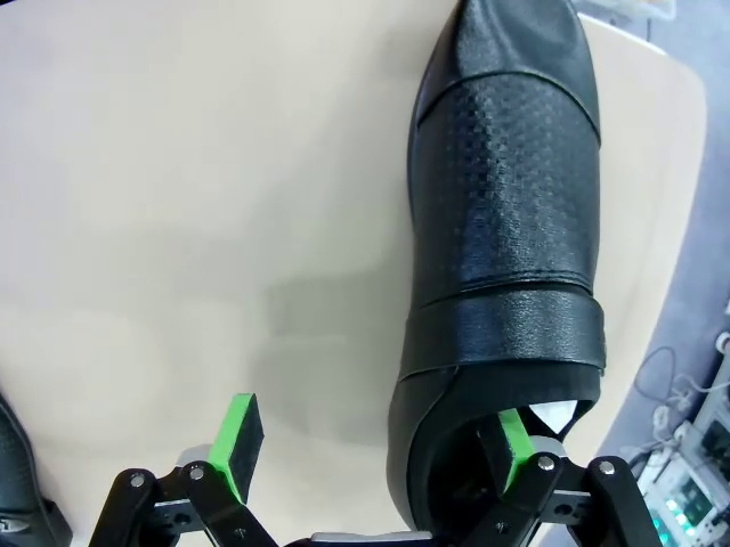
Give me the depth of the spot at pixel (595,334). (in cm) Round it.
12

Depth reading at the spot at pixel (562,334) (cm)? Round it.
11

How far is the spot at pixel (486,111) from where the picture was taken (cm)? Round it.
13

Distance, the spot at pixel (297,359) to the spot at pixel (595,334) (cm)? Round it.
15

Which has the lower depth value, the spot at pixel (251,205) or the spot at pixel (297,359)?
spot at pixel (251,205)

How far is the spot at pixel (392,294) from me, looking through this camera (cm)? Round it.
20

